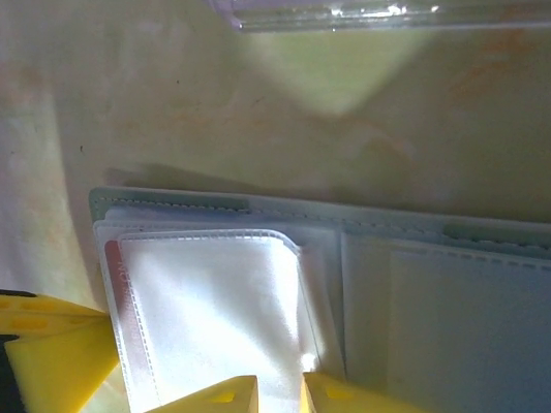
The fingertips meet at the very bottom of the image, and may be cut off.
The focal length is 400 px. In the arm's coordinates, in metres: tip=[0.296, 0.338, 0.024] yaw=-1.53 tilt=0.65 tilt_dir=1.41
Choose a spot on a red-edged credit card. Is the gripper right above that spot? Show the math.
Red-edged credit card: at (115, 273)
Where the gripper would land: (289, 386)
Offset right in the image ≈ -0.054 m
Offset up in the image ≈ 0.019 m
Image right, in the arm's axes = (cos(yaw), sin(yaw)) = (cos(-1.53), sin(-1.53)) = (0.041, -0.999)
Image up, in the arm's axes = (-sin(yaw), cos(yaw)) = (0.999, 0.041)
Move = offset right × image right + offset up × image up = -0.054 × (0.041, -0.999) + 0.019 × (0.999, 0.041) = (0.017, 0.055) m
Goal = tip + move = (0.296, 0.338) + (0.017, 0.055) = (0.313, 0.393) m
Distance to move = √(0.017² + 0.055²) = 0.058 m
Lined up (within 0.02 m)? 0.058 ≥ 0.02, so no
